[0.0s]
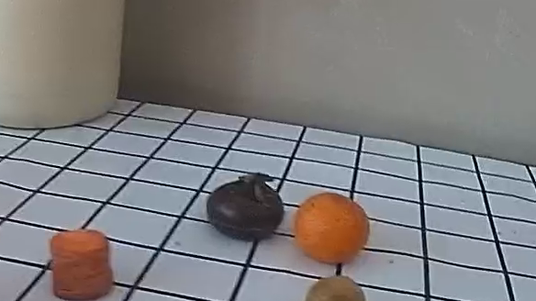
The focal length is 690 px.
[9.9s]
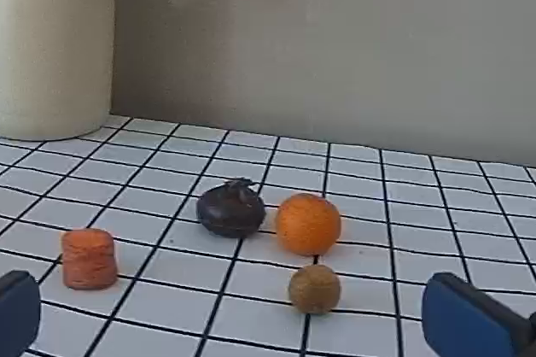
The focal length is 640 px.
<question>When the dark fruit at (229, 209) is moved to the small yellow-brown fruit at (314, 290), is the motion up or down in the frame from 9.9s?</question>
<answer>down</answer>
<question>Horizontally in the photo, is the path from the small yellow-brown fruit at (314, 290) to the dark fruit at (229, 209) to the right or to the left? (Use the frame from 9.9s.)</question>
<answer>left</answer>
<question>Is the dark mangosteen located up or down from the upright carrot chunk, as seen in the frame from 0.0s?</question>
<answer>up</answer>
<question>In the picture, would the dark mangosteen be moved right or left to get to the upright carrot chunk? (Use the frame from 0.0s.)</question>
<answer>left</answer>
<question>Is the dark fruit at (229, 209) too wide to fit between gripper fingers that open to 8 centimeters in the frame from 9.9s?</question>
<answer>no</answer>
